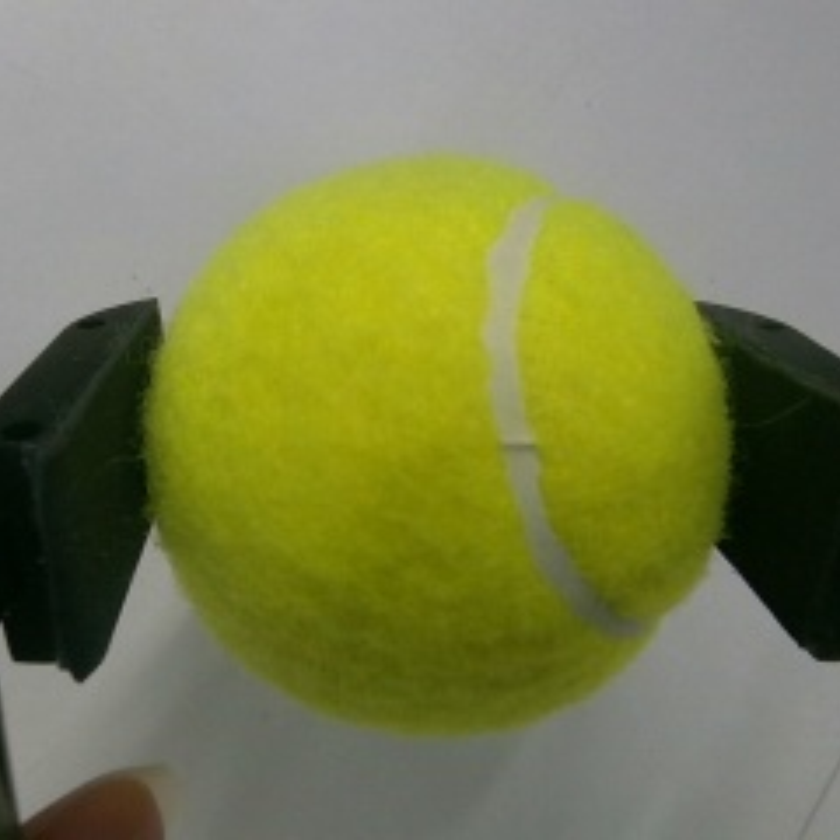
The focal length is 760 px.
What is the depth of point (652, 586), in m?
0.082
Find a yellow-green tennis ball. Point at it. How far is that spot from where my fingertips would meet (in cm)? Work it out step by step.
Where the fingertips would meet: pixel (404, 387), depth ≈ 10.8 cm
Yellow-green tennis ball: pixel (439, 446), depth ≈ 7.5 cm
Forward = object depth - fingertip depth = 7.5 - 10.8 = -3.3 cm
Right of the fingertips ≈ 0.2 cm
Down from the fingertips ≈ 0.7 cm
Straight-line distance = √(forward² + right² + down²) = √((-3.3)² + 0.2² + 0.7²) = 3.4 cm
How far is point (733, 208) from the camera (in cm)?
20.1
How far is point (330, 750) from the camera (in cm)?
15.0
